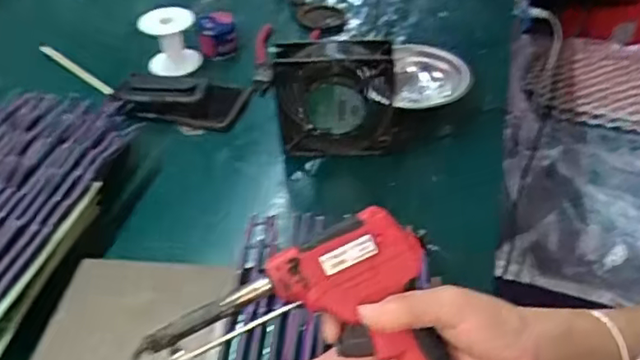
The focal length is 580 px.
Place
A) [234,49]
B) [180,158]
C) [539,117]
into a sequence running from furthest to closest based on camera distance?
[539,117] > [234,49] > [180,158]

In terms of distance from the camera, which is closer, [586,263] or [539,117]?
[586,263]

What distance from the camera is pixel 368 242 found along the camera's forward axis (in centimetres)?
35.0

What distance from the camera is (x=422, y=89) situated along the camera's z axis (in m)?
0.702

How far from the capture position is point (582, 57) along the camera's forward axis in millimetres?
1290

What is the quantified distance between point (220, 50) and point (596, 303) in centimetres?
67.9

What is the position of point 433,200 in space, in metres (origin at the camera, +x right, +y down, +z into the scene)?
(0.139, 0.025, 0.707)

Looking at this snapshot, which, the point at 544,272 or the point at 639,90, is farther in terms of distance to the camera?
the point at 639,90

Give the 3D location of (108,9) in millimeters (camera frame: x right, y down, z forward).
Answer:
(-360, -290, 982)

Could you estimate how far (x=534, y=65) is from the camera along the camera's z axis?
1.273 m

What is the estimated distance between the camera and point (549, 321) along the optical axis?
1.183 ft

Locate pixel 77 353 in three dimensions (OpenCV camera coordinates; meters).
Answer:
(-0.175, 0.126, 0.418)

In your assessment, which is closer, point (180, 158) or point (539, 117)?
point (180, 158)

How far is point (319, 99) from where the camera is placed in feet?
1.914

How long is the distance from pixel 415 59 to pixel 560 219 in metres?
0.378

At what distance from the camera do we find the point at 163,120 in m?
0.669

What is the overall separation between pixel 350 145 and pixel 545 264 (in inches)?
17.41

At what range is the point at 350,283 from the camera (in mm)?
347

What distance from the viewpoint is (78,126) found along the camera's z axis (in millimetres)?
602

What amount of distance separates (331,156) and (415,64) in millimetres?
182

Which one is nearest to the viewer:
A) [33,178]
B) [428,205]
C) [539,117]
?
[33,178]

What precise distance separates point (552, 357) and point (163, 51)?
0.624 meters

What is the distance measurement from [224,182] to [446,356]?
346 millimetres
